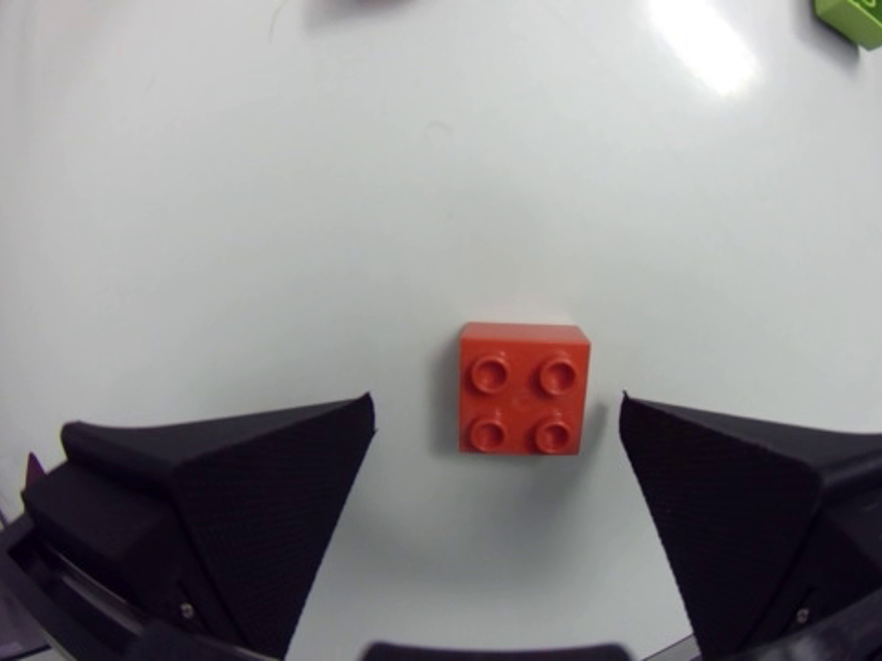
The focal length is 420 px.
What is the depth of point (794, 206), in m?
0.110
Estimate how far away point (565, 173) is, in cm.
11.1
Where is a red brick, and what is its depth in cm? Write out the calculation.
Position in the image: (526, 388)
Edges: (460, 387), (585, 391)
Apparent span = √((585 − 460)² + (391 − 387)²) = 125 px
True span ≈ 3.1 cm
Distance from the camera = focal length × true span ÷ apparent span = 420 × 3.1 ÷ 125 = 10.4 cm
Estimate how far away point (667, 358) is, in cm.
11.9
